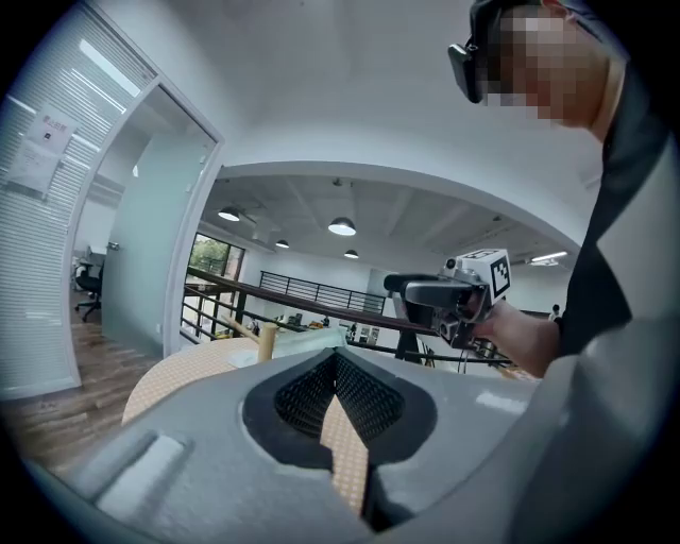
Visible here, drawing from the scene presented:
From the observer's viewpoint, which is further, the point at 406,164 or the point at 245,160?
the point at 245,160

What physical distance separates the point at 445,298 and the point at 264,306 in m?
7.922

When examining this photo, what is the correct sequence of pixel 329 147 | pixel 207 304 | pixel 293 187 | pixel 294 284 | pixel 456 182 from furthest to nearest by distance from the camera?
pixel 294 284
pixel 207 304
pixel 293 187
pixel 329 147
pixel 456 182

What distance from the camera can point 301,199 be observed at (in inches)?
170.99

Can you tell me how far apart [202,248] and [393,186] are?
5967 millimetres

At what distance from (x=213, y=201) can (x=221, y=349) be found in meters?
4.994

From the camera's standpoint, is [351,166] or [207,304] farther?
[207,304]

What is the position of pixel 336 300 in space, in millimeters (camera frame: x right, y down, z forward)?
(8, 1291, 6794)

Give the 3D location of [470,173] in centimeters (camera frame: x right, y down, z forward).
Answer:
(119.1, -85.9, 105.0)

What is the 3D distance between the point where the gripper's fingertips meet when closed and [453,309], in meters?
0.152

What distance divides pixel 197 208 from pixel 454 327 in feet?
6.504

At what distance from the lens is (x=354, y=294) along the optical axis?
6.769 meters

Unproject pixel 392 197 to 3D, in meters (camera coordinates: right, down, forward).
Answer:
(1.441, -1.867, 3.764)

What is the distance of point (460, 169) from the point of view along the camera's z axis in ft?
3.501

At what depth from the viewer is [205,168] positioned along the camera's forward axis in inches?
46.97

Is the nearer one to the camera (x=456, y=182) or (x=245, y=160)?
(x=456, y=182)

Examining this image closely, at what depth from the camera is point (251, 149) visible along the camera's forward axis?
1.385m

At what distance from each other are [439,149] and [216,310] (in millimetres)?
7297

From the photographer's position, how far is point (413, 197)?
3.539 metres

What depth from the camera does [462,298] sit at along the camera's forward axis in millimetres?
172

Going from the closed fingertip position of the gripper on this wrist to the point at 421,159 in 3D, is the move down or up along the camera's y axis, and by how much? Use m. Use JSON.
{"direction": "up", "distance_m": 1.002}

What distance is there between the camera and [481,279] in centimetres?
17.2

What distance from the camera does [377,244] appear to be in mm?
6297

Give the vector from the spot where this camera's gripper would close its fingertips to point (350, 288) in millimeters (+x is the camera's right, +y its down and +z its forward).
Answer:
(582, 723, 6600)

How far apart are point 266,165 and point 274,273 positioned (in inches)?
246.65

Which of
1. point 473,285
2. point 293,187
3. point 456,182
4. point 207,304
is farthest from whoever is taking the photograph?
point 207,304

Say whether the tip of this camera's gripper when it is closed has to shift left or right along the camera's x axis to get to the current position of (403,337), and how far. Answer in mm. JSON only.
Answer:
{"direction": "right", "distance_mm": 461}
